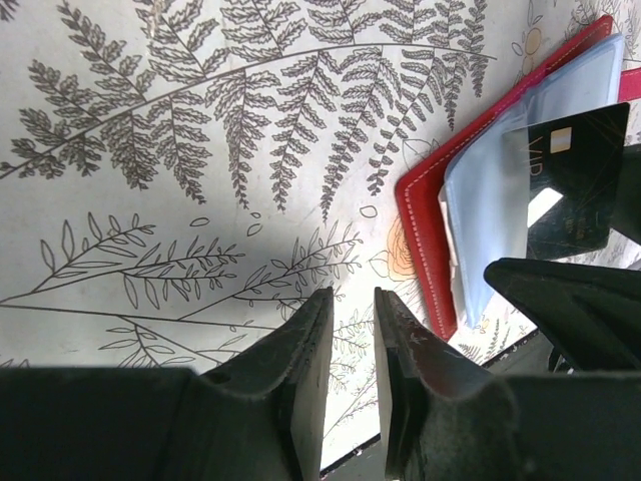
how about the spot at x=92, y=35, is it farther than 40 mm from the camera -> Yes
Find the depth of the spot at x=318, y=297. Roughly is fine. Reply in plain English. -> 132 mm or so.
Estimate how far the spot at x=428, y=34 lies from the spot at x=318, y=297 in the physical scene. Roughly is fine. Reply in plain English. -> They're about 93 mm apart.
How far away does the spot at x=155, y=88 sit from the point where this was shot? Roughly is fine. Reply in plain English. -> It's 97 mm away.
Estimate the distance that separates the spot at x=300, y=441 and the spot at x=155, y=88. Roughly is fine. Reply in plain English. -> About 78 mm, straight-line.
